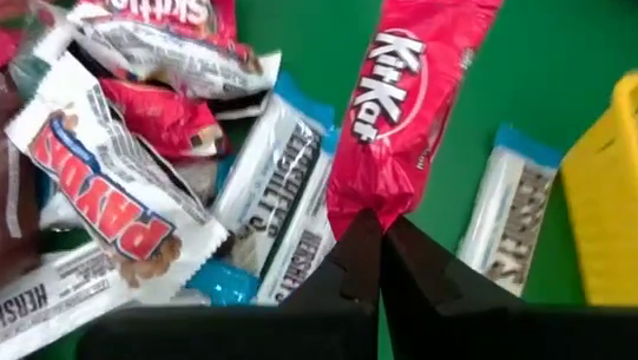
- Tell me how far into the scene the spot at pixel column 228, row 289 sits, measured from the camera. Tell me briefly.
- The range from the camera to the spot at pixel column 228, row 289 is 156 millimetres.
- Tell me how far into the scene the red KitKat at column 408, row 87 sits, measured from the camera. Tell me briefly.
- The range from the camera to the red KitKat at column 408, row 87 is 102 millimetres.
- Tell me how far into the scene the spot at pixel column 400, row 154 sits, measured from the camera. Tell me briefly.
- The range from the camera to the spot at pixel column 400, row 154 is 99 millimetres.
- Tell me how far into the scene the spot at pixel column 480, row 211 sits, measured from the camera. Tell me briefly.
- The range from the camera to the spot at pixel column 480, row 211 is 162 millimetres.
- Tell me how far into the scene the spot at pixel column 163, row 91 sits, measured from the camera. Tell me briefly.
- The range from the camera to the spot at pixel column 163, row 91 is 164 millimetres.
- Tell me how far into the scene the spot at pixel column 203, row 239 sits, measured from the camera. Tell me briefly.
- The range from the camera to the spot at pixel column 203, row 239 is 140 millimetres.
